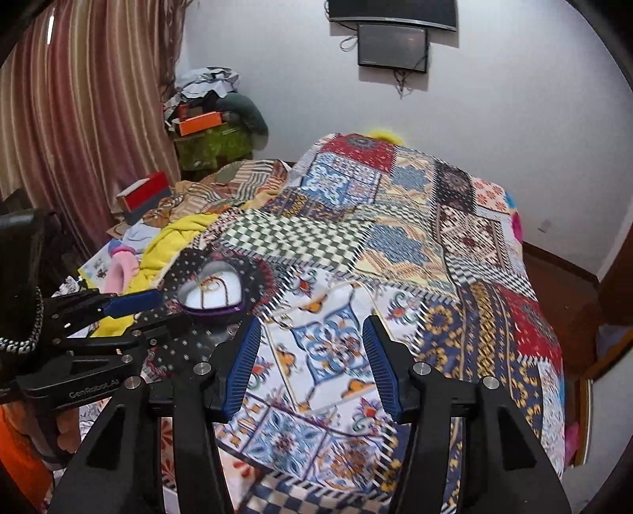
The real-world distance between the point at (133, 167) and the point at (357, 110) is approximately 1.6 metres.
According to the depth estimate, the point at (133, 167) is 1.4 metres from the camera.
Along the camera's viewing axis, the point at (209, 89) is 1.2 metres out.
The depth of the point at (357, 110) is 1.3 metres.
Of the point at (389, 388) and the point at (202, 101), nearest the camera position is the point at (389, 388).
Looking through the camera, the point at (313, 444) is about 0.2 metres away.
